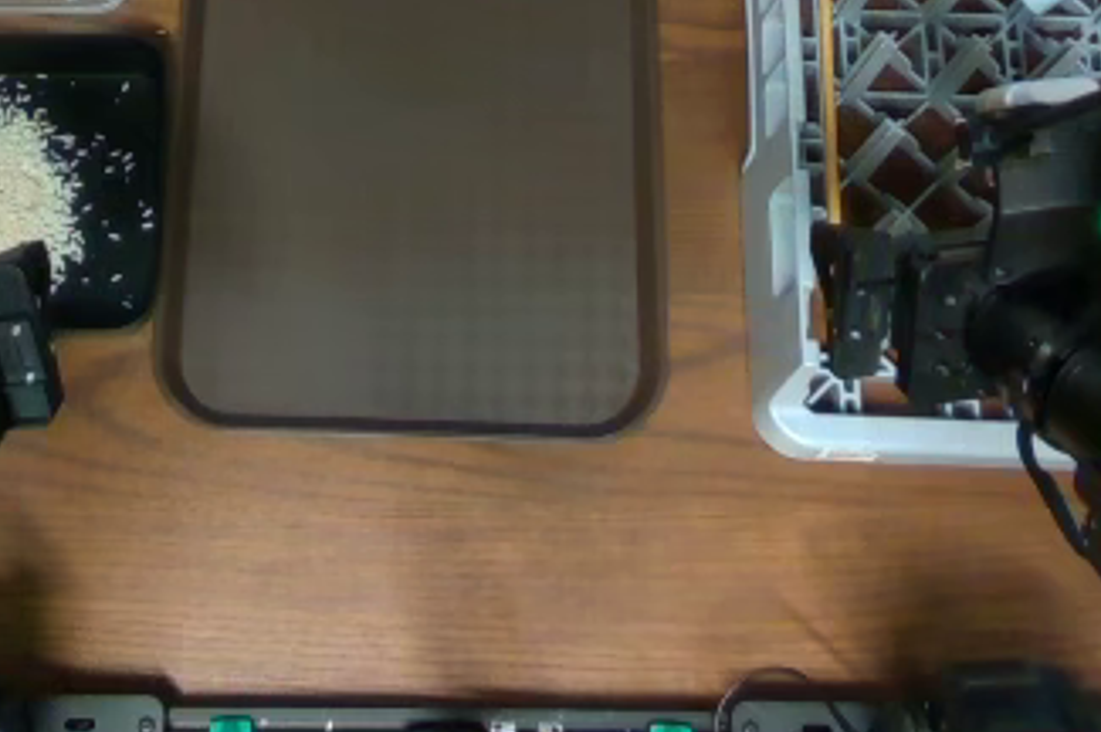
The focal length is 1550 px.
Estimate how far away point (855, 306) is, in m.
0.639
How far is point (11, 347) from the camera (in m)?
0.579
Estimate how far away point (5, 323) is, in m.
0.579
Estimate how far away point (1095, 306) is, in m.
0.536
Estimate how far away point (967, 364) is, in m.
0.632
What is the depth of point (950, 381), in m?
0.635
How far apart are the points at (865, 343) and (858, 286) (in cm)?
2.8
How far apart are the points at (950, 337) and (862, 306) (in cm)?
3.6
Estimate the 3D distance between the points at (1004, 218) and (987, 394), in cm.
11.7
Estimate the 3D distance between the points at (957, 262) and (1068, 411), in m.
0.077
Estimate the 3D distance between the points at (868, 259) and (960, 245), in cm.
3.6
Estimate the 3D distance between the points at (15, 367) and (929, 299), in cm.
36.1
